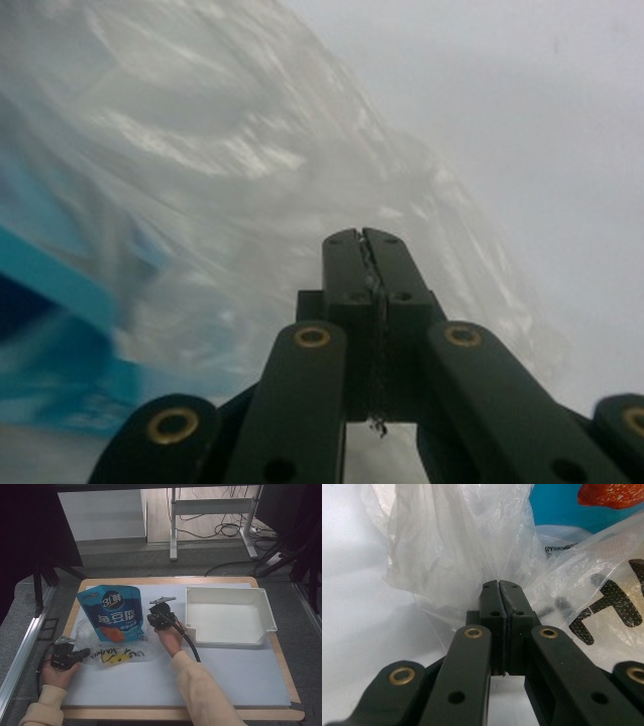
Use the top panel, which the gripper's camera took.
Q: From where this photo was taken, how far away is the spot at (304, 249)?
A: About 6.6 inches.
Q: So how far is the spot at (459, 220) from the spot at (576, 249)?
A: About 1.6 inches.
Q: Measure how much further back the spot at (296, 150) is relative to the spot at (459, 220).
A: About 1.1 inches.
